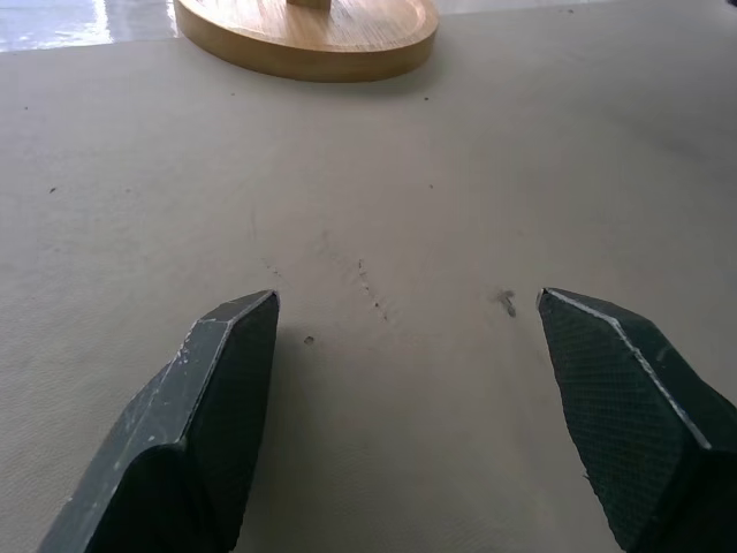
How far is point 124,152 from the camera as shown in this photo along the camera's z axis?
139 mm

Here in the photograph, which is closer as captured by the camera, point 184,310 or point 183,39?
point 184,310

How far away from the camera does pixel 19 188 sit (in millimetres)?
123

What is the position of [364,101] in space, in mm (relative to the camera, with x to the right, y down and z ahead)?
(-2, -71, 183)

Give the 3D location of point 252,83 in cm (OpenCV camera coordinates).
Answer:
(-4.6, -7.7, 17.9)

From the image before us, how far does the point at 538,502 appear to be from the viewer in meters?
0.09

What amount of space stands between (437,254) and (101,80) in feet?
0.45

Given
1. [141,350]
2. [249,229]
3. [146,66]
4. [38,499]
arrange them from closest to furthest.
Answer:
[38,499], [141,350], [249,229], [146,66]

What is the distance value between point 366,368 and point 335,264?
3.2cm

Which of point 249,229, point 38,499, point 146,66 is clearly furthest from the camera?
point 146,66

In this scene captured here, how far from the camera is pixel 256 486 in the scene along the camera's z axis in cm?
8.4

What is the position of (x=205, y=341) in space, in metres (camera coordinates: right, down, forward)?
(-0.025, 0.010, 0.071)

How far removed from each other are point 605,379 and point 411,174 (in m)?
0.10

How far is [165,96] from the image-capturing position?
163mm

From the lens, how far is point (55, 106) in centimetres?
14.8

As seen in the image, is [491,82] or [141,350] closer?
[141,350]

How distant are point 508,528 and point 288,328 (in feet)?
0.20

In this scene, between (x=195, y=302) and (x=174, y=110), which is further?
(x=174, y=110)

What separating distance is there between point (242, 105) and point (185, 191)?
0.05 metres

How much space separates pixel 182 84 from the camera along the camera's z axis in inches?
6.67

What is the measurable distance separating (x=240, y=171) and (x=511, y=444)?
0.11 metres

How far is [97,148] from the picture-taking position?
139mm

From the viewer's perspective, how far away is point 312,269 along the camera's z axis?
12.2cm
